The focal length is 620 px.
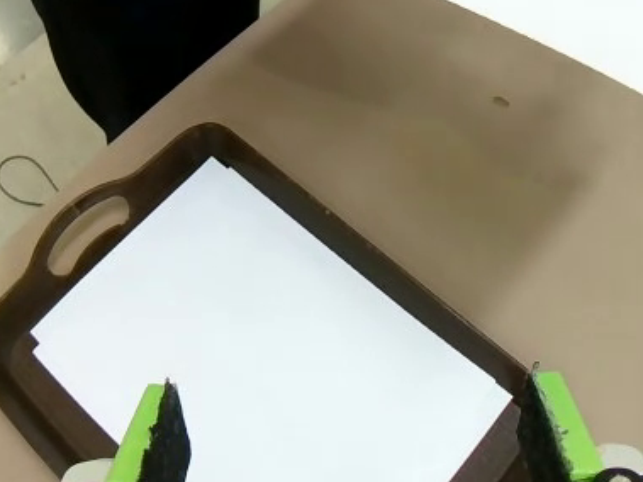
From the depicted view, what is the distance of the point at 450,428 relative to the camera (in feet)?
1.441

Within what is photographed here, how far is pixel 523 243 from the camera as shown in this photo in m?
0.505

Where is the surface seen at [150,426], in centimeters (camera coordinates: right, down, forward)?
(-3.3, 3.7, 11.3)

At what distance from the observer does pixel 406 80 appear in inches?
22.21

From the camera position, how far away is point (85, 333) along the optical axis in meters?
0.451

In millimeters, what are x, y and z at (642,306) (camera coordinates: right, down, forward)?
(282, 61, 488)

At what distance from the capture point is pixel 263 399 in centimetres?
44.0

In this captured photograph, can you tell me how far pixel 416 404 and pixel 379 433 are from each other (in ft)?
0.117

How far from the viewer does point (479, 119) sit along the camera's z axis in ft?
1.811

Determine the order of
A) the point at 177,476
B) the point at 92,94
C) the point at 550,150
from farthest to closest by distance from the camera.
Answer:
1. the point at 92,94
2. the point at 550,150
3. the point at 177,476

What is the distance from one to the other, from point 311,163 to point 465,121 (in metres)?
0.152

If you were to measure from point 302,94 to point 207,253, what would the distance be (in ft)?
0.578

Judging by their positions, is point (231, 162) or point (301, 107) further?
point (301, 107)

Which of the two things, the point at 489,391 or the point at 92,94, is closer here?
the point at 489,391

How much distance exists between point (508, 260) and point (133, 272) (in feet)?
1.008

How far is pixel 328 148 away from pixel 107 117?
0.474 metres

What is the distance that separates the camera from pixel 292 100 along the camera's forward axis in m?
0.548

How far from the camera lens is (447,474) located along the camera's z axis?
42.6 cm

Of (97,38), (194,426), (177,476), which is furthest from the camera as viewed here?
(97,38)

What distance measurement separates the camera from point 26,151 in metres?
1.517

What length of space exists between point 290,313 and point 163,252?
11.3cm

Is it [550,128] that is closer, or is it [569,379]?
[569,379]

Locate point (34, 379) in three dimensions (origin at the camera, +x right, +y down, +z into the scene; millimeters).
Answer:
(-223, 110, 434)
